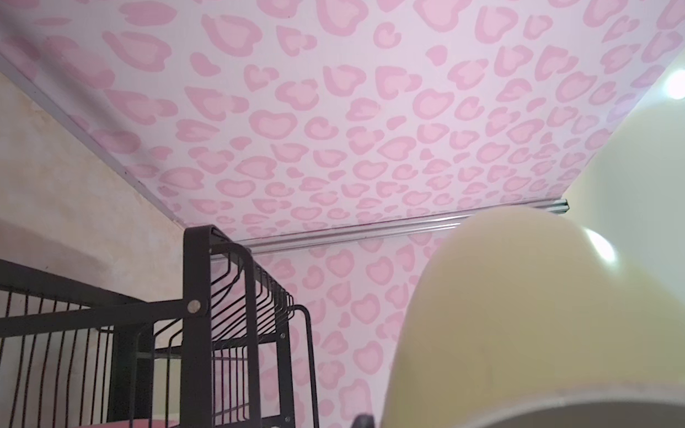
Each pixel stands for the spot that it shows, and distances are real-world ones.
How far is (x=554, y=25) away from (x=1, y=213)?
700mm

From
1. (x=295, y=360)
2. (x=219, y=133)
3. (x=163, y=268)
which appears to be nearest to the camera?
(x=219, y=133)

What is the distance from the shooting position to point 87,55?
19.46 inches

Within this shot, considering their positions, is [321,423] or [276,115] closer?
[276,115]

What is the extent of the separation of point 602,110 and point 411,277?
557mm

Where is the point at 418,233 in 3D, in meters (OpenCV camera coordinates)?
(0.210, 0.050, 0.987)

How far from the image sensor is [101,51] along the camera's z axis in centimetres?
49.2

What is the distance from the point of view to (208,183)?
0.753m

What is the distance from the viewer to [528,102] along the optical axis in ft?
2.097

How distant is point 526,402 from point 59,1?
54.6 centimetres

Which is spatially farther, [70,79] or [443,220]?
[443,220]

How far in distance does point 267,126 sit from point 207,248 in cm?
38.9

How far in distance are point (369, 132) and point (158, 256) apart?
430 mm

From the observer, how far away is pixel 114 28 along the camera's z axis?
1.531 feet

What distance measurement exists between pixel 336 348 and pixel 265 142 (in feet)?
1.613

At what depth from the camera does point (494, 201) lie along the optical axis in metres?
0.952

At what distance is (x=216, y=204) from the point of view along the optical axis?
82.1 cm

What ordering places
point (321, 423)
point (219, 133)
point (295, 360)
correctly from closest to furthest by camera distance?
1. point (219, 133)
2. point (321, 423)
3. point (295, 360)

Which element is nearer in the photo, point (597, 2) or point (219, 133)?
point (597, 2)

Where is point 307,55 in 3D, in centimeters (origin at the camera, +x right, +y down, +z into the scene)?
(-4.3, -19.9, 52.0)

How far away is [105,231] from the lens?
1.924ft

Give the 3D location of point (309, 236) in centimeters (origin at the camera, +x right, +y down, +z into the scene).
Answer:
(-7.7, 5.6, 98.3)

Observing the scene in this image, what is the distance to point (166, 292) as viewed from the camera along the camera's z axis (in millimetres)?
727
